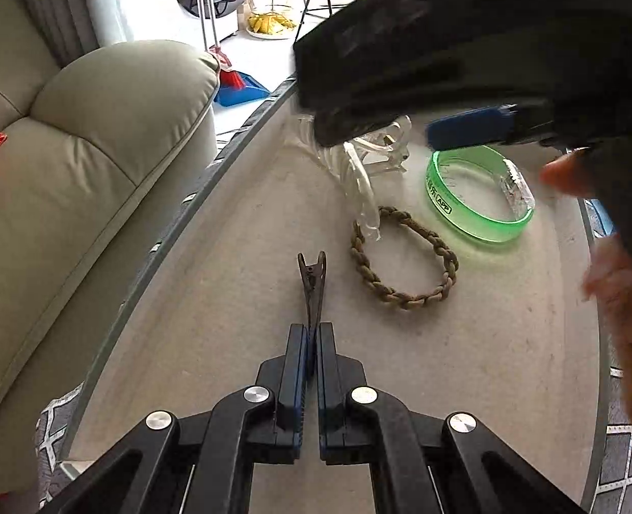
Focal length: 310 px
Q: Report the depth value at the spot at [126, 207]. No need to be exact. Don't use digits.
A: Thirty-seven centimetres
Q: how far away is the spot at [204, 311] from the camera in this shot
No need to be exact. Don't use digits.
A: Fourteen centimetres
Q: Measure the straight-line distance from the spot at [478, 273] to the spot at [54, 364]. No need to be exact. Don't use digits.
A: Fifty-two centimetres
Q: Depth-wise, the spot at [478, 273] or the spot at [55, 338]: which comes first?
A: The spot at [478, 273]
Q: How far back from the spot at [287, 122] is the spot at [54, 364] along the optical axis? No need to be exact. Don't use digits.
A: Thirteen centimetres
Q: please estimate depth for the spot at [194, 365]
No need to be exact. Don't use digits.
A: Twelve centimetres
